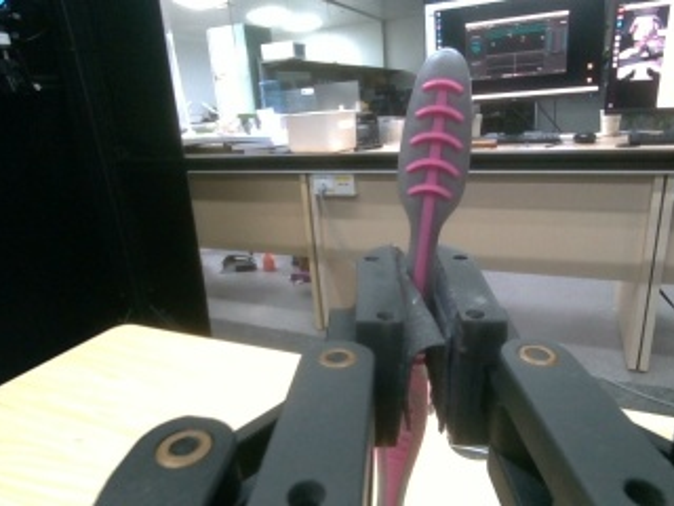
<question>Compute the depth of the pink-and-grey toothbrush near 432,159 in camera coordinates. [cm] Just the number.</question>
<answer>9.4</answer>
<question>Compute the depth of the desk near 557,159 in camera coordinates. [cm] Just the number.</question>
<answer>96.6</answer>
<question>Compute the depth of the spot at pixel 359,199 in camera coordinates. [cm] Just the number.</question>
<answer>168.6</answer>
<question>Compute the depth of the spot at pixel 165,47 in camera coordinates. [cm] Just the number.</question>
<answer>127.8</answer>
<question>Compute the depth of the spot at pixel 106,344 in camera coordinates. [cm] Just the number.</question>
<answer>63.7</answer>
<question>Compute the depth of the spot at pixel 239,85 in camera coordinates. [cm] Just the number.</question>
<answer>406.7</answer>
